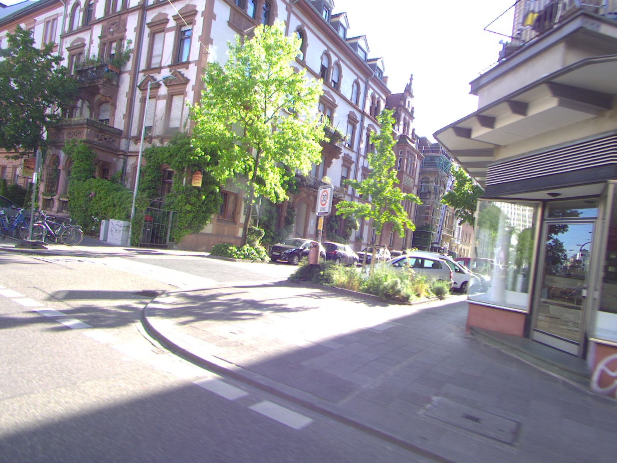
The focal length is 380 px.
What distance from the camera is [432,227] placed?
5266cm

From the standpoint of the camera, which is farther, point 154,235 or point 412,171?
point 412,171

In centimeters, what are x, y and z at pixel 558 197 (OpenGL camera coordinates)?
(418, 54, -611)

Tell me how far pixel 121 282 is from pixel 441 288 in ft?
33.2

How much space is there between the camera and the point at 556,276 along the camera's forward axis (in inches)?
447

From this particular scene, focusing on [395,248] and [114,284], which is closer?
[114,284]

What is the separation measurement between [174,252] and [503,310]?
14706mm

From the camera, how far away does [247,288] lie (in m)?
10.1

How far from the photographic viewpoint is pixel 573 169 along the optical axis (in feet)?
17.6

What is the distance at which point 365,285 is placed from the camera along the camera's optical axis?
39.6 feet

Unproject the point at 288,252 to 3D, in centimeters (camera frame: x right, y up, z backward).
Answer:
(-105, -112, -2090)

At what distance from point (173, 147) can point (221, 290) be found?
11967 mm

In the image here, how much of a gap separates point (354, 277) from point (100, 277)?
6.60 metres

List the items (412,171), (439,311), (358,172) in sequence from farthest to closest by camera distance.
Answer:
(412,171) > (358,172) > (439,311)

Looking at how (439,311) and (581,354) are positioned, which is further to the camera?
(439,311)

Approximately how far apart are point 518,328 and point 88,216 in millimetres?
19432

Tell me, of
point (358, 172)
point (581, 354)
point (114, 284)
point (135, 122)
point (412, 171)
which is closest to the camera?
point (581, 354)

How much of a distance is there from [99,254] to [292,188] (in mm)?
13422

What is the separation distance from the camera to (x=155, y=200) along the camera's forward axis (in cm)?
2042

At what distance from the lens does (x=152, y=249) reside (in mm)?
17967

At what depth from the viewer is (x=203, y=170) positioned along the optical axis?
62.5 ft

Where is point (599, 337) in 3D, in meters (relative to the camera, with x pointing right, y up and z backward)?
(3.70, -1.30, -4.57)

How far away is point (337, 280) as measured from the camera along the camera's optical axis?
12.0 m
